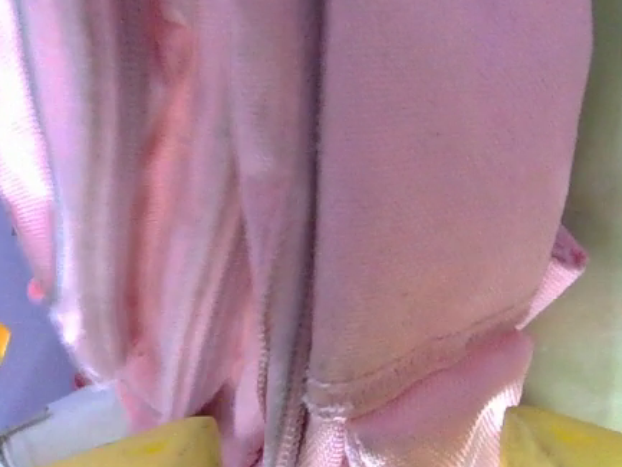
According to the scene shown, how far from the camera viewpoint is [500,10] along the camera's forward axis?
0.239ft

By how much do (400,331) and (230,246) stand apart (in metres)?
0.031

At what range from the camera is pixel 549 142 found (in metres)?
0.082

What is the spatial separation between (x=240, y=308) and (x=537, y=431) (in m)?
0.052

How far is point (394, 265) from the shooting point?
0.251 feet

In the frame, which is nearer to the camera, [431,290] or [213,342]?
[431,290]

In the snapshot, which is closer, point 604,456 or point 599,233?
point 604,456

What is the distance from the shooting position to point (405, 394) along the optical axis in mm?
86

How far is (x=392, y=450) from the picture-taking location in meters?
0.082

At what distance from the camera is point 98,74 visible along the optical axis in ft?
0.308

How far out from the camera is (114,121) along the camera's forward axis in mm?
97

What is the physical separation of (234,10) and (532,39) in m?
0.041

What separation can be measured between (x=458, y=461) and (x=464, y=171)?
0.045m

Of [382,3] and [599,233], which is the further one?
[599,233]

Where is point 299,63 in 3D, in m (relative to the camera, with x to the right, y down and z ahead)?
(-0.001, -0.021, 0.070)

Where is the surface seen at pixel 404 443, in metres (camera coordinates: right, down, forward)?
(0.014, 0.031, 0.083)

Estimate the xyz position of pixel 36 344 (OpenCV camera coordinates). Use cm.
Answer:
(-27.7, 11.2, 58.5)

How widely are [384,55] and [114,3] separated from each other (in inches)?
1.88

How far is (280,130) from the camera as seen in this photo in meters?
0.072

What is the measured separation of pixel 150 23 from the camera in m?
0.093

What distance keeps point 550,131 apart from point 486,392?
42mm
